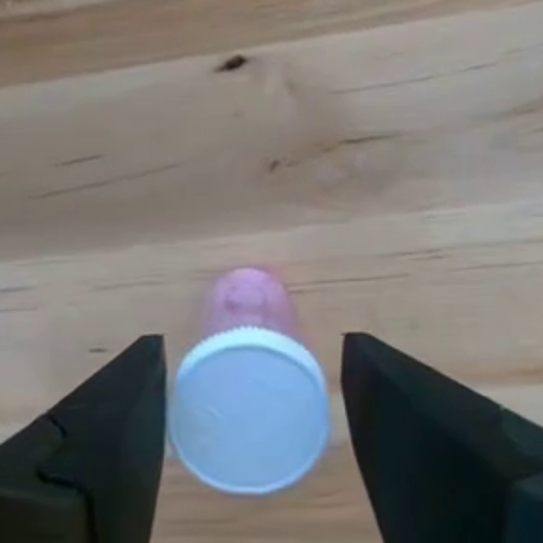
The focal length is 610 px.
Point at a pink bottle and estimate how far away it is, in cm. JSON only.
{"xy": [251, 391], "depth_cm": 9.1}
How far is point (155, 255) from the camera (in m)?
0.161
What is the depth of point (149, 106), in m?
0.155
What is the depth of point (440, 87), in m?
0.146
